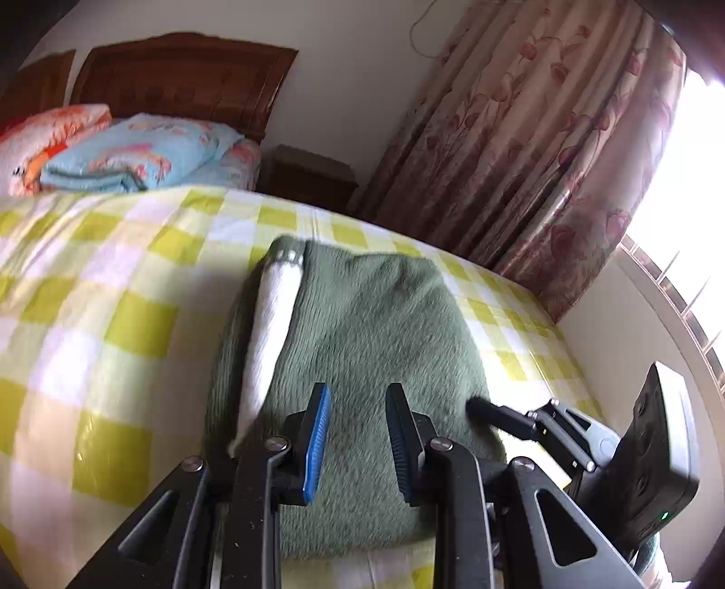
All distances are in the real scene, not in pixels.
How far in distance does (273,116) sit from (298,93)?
20.4 centimetres

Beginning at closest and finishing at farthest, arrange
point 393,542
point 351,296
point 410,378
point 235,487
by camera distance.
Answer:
point 235,487, point 393,542, point 410,378, point 351,296

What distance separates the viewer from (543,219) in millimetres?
544

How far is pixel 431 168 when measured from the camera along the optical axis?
106.6 centimetres

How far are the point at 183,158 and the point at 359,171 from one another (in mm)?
1204

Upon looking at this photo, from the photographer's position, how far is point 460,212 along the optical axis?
87.1 cm

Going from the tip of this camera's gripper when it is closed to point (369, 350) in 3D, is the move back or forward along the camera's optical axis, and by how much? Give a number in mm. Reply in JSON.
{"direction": "forward", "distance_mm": 52}

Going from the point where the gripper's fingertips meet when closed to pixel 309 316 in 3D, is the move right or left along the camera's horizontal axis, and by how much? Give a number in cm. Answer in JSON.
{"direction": "left", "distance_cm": 3.1}

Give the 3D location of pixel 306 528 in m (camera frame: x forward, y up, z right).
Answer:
(0.099, -0.098, -0.024)

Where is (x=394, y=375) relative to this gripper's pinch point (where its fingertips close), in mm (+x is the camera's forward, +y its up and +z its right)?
(43, -3, 24)

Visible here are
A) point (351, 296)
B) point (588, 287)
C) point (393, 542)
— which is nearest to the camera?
point (393, 542)

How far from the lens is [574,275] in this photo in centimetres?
55.1

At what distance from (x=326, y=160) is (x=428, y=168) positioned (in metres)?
0.678

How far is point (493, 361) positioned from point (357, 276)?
246 mm

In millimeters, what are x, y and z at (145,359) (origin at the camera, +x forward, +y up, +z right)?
(162, -32, -158)

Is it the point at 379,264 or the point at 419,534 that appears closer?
the point at 419,534

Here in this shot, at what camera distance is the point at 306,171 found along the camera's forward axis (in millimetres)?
1251

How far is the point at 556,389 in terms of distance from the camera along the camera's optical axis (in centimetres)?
38.6

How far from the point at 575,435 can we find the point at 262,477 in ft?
0.671

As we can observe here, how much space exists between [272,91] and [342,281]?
4.976ft

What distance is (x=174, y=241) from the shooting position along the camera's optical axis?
0.803 feet

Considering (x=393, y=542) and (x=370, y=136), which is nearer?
(x=393, y=542)

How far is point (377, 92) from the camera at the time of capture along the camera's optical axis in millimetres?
1235

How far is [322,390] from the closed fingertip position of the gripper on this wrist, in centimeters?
2.6

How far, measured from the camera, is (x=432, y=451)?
0.238ft

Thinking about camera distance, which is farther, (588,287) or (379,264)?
(588,287)

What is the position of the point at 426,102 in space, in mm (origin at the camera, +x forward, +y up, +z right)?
(1118, 1122, 361)
